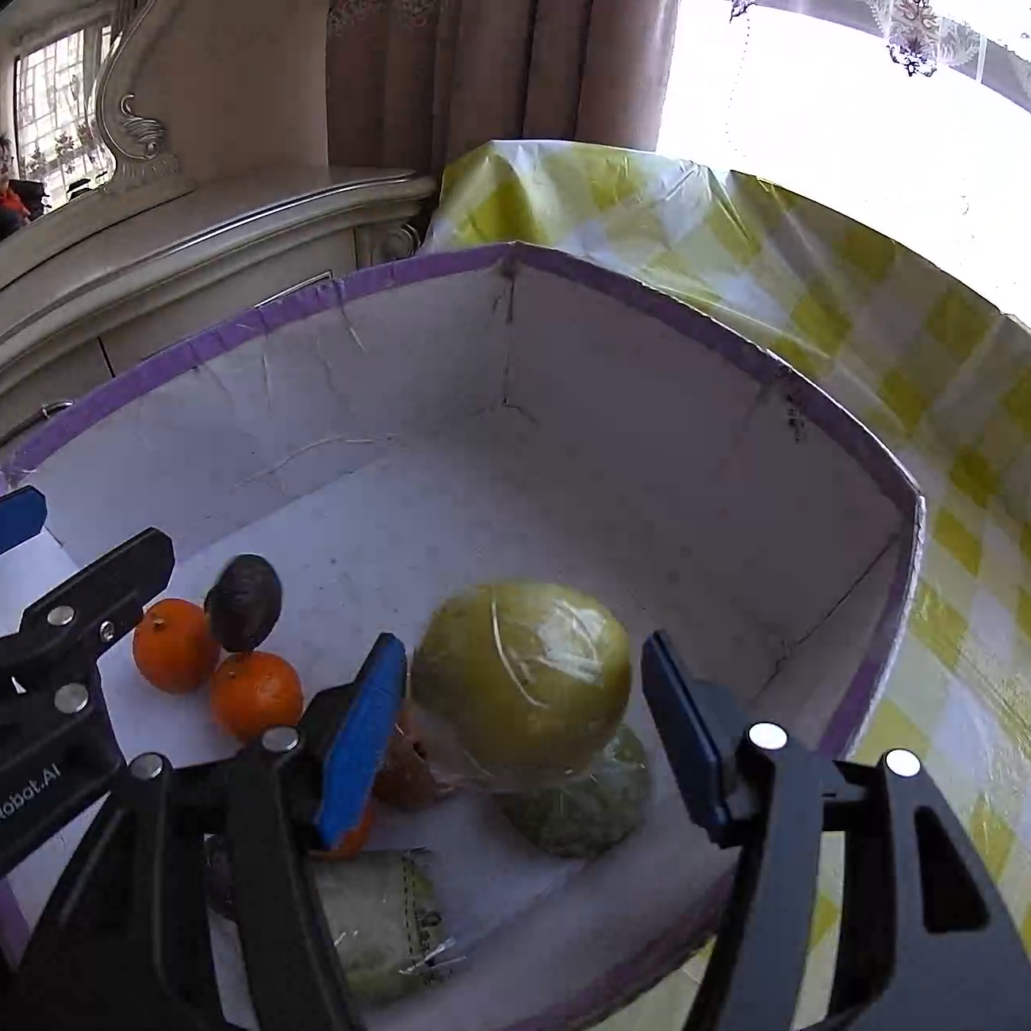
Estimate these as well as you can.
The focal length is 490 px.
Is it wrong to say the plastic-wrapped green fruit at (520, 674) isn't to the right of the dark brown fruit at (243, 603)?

yes

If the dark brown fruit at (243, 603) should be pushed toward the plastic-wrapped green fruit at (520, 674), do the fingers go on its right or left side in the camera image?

left

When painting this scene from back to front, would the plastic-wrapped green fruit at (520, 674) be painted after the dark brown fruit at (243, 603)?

yes

